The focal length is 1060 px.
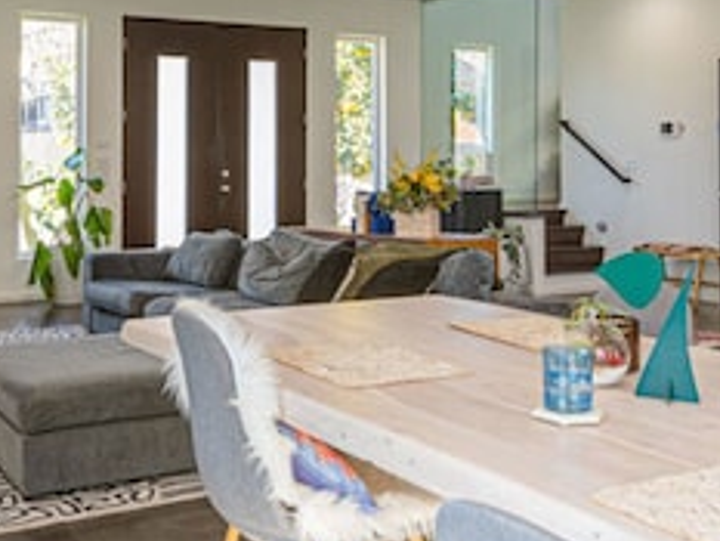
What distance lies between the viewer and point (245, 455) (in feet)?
6.49

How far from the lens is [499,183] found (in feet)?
33.5

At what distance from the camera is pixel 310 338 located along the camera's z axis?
8.29ft

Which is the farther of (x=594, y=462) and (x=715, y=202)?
(x=715, y=202)

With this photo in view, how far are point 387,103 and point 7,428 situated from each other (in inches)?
283

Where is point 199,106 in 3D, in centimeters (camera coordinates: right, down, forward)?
(-147, -150, 942)

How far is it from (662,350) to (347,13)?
871cm

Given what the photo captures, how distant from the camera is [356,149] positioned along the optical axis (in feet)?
34.3

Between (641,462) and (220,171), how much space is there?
830 cm

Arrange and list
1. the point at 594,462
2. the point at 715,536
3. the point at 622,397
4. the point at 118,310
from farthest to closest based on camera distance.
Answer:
the point at 118,310, the point at 622,397, the point at 594,462, the point at 715,536

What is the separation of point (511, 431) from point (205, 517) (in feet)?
6.95

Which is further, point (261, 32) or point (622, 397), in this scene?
point (261, 32)

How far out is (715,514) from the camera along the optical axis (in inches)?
52.1

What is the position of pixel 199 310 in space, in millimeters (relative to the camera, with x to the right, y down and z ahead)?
(-313, 73, 2046)

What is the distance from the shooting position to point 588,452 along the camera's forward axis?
1.60 meters

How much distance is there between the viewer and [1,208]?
28.0ft

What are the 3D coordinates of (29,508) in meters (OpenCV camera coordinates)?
(-1.13, 0.80, 3.67)

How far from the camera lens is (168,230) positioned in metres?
9.42

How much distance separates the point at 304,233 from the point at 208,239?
23.6 inches

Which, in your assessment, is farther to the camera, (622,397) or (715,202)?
(715,202)

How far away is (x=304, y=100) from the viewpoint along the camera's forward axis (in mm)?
9992

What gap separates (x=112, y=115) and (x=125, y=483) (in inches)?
222

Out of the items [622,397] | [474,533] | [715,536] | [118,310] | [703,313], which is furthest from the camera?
[703,313]
